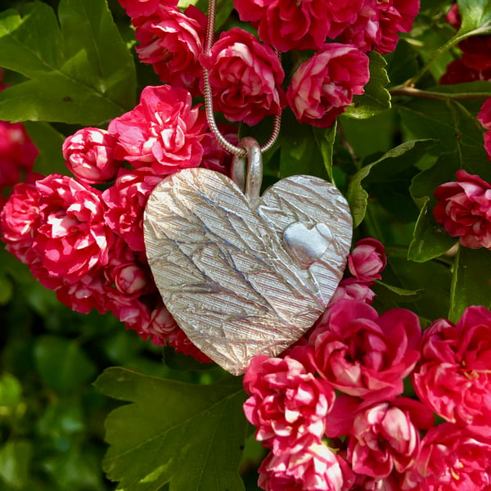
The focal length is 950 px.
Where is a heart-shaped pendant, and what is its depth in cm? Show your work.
Location: (245, 259)
Edge pixels: (147, 257), (345, 260)
Size in the image = √((345 - 147)² + (260 - 257)²) = 198 px
Actual size ≈ 3.2 cm
Distance from the camera = focal length × actual size / size in the image = 950 × 3.2 / 198 = 15.4 cm
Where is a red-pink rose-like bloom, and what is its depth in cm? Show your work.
Location: (366, 349)
Edge pixels: (309, 340), (419, 356)
Size in the image = √((419 - 309)² + (356 - 340)²) = 111 px
Actual size ≈ 1.6 cm
Distance from the camera = focal length × actual size / size in the image = 950 × 1.6 / 111 = 13.7 cm
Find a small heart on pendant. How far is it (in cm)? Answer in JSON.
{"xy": [307, 242], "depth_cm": 15.0}
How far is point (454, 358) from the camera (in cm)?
14.0
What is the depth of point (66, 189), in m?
0.153
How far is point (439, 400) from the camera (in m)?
0.137
